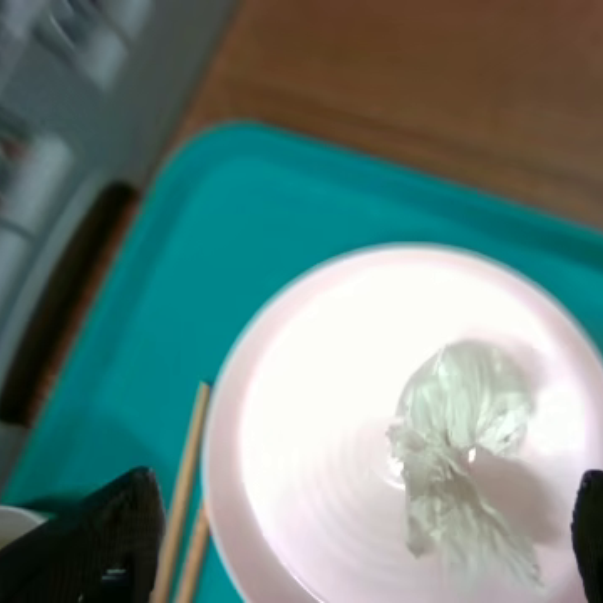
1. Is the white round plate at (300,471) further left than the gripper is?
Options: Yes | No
Yes
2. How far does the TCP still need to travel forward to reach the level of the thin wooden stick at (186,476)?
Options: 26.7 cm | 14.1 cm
14.1 cm
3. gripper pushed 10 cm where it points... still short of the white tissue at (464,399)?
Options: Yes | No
Yes
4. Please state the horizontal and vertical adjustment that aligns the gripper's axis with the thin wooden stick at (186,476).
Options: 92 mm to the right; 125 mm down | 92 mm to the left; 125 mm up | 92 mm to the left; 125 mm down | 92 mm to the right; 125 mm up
92 mm to the left; 125 mm down
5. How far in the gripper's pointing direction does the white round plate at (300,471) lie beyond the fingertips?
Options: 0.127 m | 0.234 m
0.127 m
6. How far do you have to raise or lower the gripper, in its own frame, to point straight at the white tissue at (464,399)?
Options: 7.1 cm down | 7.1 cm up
7.1 cm down
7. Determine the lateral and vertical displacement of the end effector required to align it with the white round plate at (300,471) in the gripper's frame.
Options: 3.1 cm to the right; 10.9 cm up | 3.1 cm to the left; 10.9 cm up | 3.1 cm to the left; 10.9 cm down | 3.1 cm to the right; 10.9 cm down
3.1 cm to the left; 10.9 cm down
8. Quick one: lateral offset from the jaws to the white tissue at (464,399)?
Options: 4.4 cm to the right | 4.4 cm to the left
4.4 cm to the right
